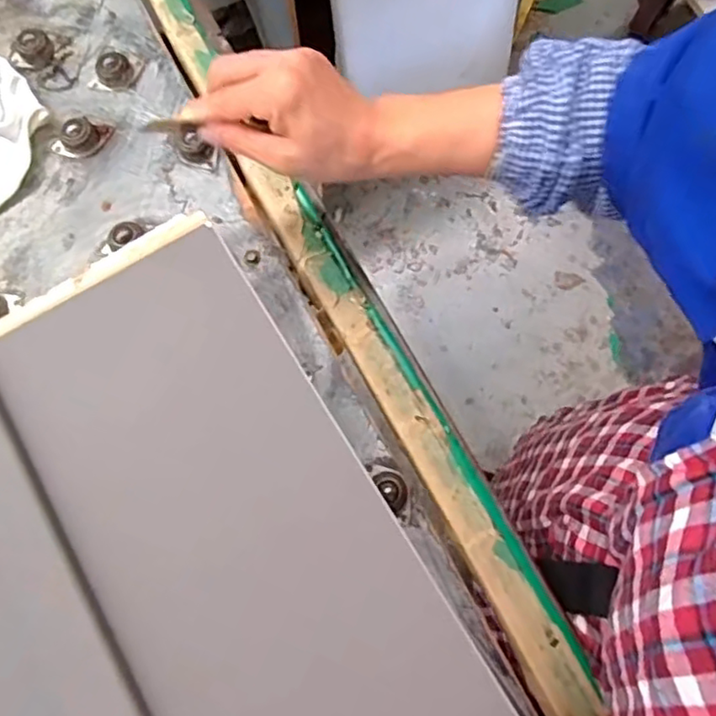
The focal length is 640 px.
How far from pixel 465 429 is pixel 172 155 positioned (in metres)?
0.952

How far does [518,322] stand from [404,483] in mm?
1005

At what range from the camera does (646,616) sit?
10.54 inches

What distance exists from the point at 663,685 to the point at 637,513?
0.070m

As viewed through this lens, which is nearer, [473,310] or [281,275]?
[281,275]

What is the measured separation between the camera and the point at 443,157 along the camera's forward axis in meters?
0.376

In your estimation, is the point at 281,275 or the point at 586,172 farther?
the point at 281,275

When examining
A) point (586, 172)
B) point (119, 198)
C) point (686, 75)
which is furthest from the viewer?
point (119, 198)

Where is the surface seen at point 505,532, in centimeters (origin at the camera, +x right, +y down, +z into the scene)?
(10.1, 11.7, 44.3)

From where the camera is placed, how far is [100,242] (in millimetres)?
477

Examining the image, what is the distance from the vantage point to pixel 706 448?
0.825 ft

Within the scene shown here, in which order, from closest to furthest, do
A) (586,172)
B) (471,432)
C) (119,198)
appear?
1. (586,172)
2. (119,198)
3. (471,432)

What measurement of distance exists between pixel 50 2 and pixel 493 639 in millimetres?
602

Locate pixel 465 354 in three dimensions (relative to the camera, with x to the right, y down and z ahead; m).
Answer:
(0.229, -0.011, 1.344)

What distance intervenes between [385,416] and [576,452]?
0.617 ft

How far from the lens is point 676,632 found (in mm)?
245

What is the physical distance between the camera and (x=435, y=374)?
1331 mm

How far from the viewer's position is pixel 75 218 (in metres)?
0.483

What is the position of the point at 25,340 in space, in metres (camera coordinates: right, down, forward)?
(-0.188, -0.012, 0.368)

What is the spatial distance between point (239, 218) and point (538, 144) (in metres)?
0.232

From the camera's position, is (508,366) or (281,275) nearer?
(281,275)

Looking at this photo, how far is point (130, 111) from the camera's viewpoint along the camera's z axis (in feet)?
1.646

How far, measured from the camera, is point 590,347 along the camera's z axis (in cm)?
135.9
